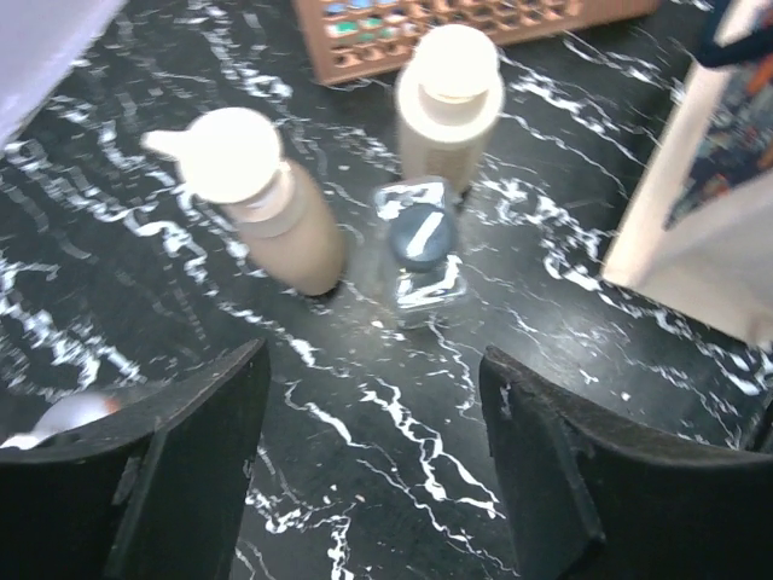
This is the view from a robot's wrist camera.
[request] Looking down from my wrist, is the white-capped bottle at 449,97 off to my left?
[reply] No.
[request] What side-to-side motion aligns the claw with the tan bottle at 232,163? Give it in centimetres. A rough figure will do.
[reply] Left: 7 centimetres.
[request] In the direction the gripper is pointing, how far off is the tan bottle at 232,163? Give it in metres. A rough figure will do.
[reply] ~0.11 metres.
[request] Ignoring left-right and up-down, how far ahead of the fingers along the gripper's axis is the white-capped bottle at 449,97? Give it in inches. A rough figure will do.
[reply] ~7 inches.
